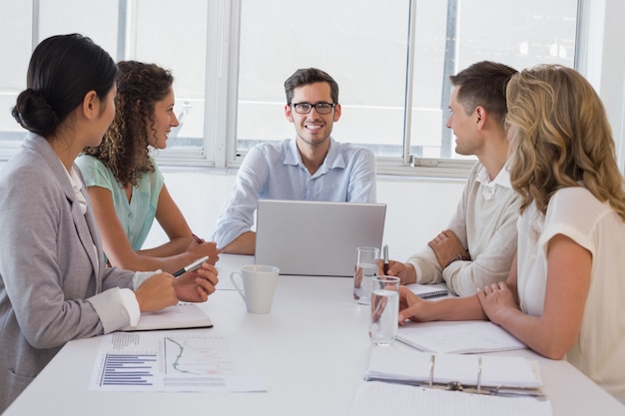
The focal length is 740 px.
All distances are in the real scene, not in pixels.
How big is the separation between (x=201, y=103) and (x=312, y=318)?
96.5 inches

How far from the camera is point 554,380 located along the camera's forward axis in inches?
50.4

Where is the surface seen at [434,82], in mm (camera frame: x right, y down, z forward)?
(668, -687, 4016)

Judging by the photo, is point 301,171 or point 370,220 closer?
point 370,220

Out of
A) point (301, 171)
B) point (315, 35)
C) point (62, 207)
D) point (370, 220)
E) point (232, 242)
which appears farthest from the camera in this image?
point (315, 35)

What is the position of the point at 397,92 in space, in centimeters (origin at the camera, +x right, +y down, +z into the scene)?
(47, -63, 401)

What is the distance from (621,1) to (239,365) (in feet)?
11.4

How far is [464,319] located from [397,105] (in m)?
2.48

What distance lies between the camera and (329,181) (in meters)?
3.16

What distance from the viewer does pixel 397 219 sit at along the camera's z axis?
392 centimetres

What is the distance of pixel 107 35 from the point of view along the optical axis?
3.80 meters

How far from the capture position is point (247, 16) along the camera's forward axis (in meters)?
3.89

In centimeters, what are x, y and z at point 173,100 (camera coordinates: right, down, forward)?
(-48, -38, 256)

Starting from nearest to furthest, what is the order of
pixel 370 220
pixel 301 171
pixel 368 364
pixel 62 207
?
pixel 368 364
pixel 62 207
pixel 370 220
pixel 301 171

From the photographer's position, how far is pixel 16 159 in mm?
1542

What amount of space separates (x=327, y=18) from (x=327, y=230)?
2120 millimetres

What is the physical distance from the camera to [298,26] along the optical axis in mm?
3910

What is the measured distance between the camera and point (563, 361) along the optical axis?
55.8 inches

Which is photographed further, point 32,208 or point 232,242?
point 232,242

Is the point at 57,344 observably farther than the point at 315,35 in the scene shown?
No

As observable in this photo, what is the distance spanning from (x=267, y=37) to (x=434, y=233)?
4.52ft

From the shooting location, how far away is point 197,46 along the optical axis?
12.7ft

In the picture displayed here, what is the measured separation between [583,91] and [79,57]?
1095 millimetres
